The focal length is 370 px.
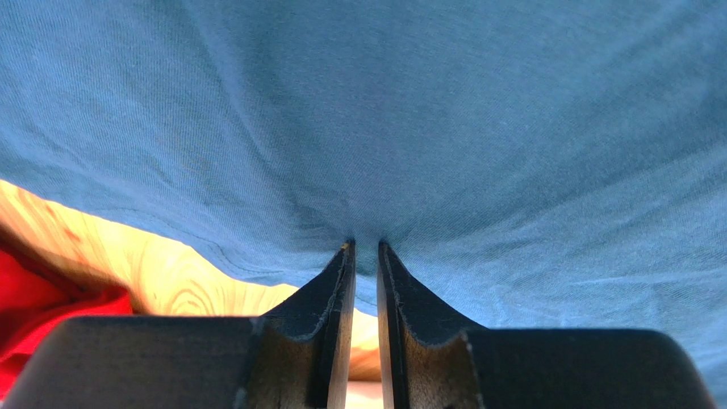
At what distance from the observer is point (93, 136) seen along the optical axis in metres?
0.129

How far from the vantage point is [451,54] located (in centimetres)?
8.9

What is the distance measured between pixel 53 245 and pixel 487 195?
0.782 ft

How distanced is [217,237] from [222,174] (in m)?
0.043

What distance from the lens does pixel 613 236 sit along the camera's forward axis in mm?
125

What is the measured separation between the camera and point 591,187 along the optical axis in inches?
4.49

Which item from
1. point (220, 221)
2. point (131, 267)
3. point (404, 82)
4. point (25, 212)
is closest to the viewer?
point (404, 82)

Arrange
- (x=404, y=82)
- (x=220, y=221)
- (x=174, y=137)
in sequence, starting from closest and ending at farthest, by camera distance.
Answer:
(x=404, y=82)
(x=174, y=137)
(x=220, y=221)

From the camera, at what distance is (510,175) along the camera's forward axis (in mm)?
116

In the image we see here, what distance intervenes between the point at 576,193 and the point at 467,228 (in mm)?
38

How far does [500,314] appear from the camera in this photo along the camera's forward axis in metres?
0.179

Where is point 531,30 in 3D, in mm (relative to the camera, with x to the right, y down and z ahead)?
(37, -40, 82)

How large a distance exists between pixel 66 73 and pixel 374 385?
0.835 ft

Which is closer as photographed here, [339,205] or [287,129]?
[287,129]

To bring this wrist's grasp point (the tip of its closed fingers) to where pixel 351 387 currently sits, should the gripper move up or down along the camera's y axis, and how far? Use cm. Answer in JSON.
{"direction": "down", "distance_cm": 11.1}

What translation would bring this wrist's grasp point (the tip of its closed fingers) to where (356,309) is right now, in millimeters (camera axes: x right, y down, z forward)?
(-6, 37, 52)

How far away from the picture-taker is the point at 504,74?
0.092m

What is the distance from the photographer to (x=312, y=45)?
92 mm

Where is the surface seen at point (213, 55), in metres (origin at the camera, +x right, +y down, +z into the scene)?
(-0.042, -0.042, 0.100)

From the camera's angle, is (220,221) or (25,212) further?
(25,212)

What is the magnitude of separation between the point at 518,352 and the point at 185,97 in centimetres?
11.6

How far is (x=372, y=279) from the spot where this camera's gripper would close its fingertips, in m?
0.027

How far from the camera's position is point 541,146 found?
10.7 centimetres

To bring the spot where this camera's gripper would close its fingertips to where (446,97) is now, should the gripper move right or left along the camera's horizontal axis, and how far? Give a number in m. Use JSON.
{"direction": "right", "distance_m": 0.022}

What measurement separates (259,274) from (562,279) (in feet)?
0.454

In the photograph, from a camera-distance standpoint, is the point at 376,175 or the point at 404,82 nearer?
the point at 404,82

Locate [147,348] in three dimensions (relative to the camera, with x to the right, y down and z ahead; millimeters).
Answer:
(-19, 12, 31)
